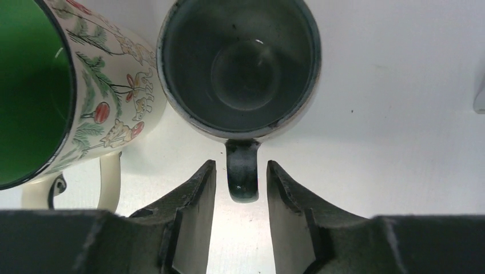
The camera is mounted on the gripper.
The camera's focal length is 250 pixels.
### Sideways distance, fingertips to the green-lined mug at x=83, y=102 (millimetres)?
Best guess: 70mm to the left.

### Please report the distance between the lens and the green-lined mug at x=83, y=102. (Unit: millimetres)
Estimated at 109mm.

